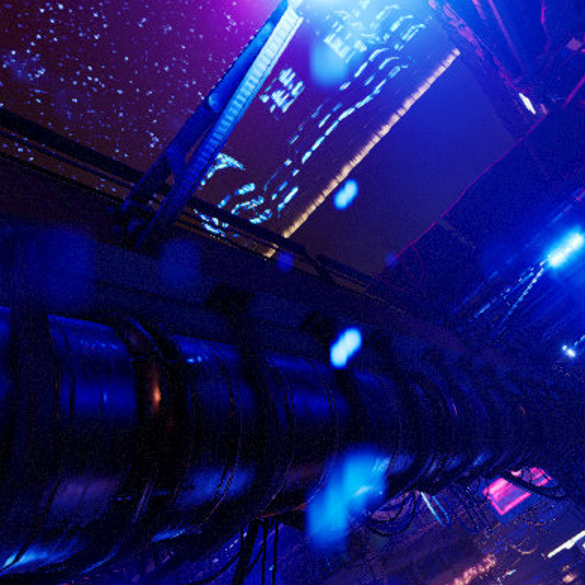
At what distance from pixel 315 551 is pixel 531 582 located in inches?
2202

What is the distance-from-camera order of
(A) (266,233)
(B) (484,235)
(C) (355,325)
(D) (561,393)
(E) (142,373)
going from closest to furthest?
(E) (142,373) < (C) (355,325) < (A) (266,233) < (D) (561,393) < (B) (484,235)

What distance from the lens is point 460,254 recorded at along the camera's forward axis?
825 inches

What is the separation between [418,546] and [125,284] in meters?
39.6

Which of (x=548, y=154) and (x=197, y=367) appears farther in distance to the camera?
(x=548, y=154)

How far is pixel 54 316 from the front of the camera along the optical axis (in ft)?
12.5

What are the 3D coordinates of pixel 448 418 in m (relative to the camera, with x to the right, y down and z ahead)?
(2.47, 1.95, 7.42)

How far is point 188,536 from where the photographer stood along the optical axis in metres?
4.66

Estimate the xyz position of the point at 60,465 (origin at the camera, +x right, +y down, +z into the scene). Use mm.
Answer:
(-1359, 1021, 3144)

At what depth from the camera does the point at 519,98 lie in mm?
51150

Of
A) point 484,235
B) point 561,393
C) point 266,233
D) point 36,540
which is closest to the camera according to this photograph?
point 36,540

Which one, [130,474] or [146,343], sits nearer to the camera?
[130,474]

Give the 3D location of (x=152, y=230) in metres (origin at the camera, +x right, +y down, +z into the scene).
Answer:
(-1.14, -0.53, 4.14)

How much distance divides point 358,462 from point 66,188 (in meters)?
3.92

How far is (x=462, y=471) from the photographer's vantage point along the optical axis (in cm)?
792

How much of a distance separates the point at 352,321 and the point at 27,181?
163 inches

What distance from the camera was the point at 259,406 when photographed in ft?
14.7

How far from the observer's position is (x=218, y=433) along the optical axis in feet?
13.3

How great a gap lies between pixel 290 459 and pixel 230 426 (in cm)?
88

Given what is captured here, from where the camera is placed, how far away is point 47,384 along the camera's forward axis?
2976 mm

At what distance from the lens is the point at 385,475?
20.7 ft

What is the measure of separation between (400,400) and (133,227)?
4.22 metres

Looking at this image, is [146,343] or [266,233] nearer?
[146,343]
